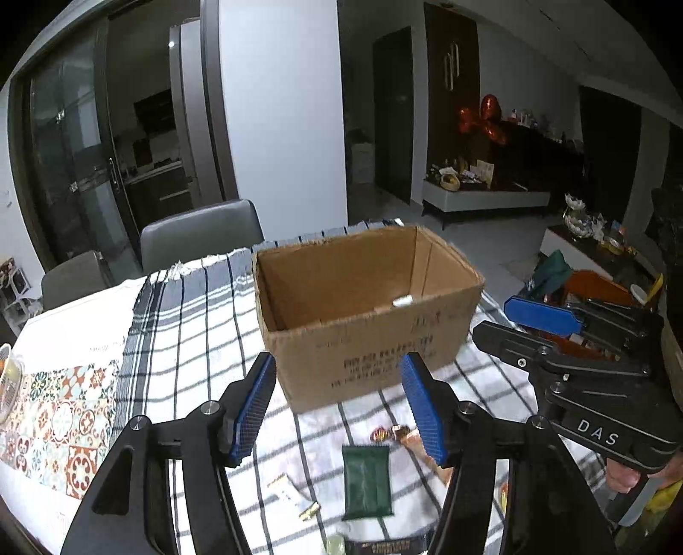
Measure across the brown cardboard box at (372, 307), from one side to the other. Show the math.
Actual span ≈ 20.0 cm
Opposite edges: (352, 234), (394, 384)
Span in the image = √((394 − 352)² + (384 − 234)²) = 156 px
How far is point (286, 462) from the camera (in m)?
0.249
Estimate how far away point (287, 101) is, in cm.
102.2
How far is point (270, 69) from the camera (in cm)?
88.9
